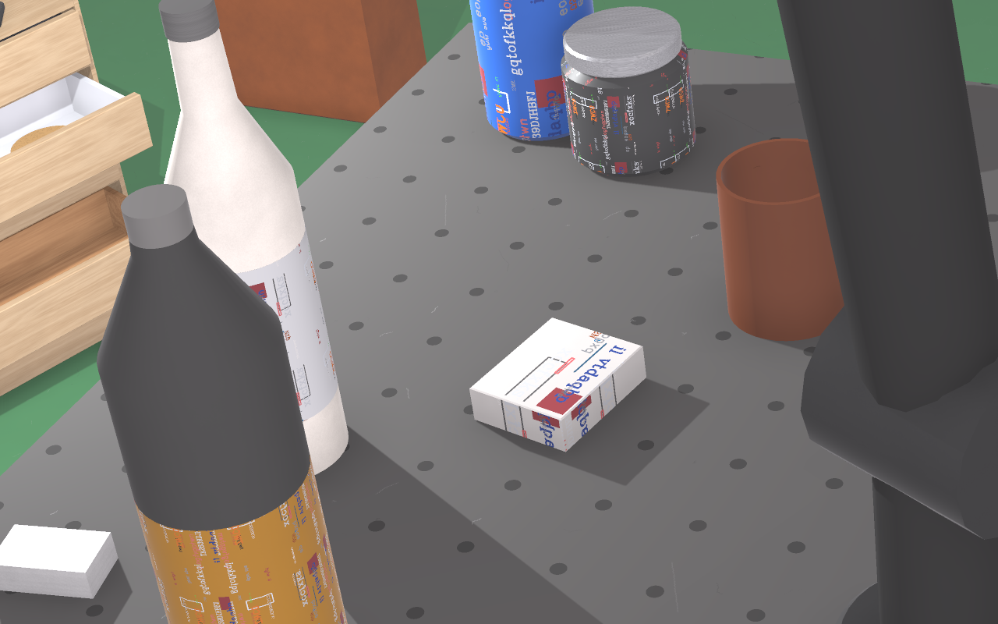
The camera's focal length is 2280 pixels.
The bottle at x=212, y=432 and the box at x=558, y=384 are 1.2 feet apart.
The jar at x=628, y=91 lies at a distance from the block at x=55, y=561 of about 1.7 feet.
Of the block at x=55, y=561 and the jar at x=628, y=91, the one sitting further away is the jar.
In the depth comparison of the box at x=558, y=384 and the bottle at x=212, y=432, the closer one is the bottle.
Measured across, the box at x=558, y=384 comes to 0.3 feet.
